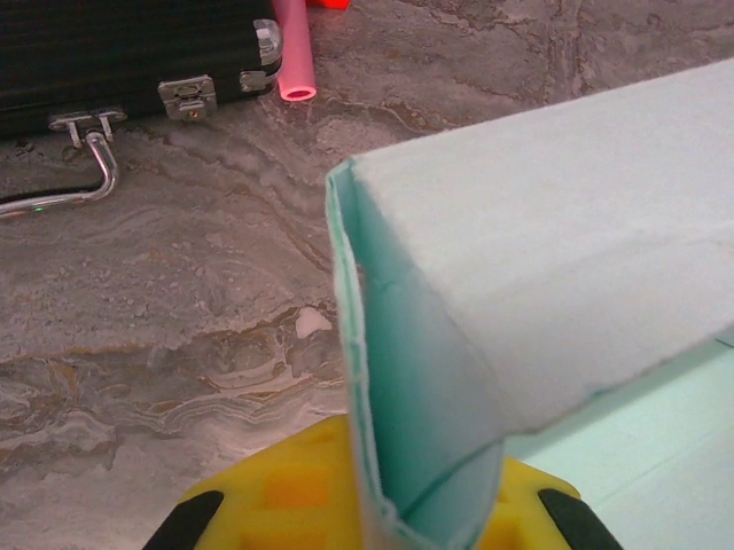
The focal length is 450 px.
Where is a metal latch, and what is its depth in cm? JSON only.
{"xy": [189, 100], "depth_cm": 23.4}
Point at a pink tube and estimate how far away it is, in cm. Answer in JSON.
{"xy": [296, 80], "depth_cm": 26.5}
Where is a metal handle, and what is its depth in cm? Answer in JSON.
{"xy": [37, 201], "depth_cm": 23.3}
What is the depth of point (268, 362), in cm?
27.0
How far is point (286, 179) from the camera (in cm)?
28.0
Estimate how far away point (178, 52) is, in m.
0.207
